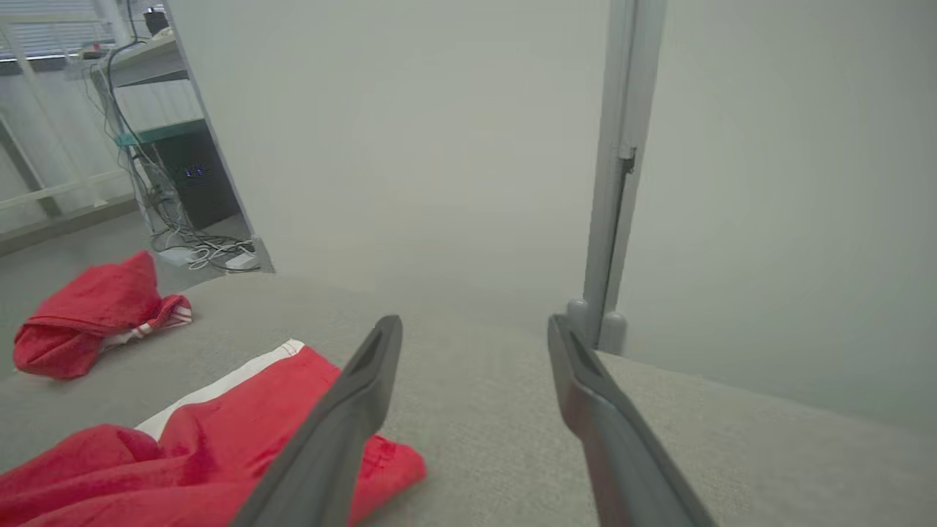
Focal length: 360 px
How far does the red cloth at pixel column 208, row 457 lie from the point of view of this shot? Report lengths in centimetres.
25.6
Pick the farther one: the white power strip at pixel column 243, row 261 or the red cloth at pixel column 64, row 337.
white power strip
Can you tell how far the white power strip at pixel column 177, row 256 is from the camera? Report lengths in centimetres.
159.2
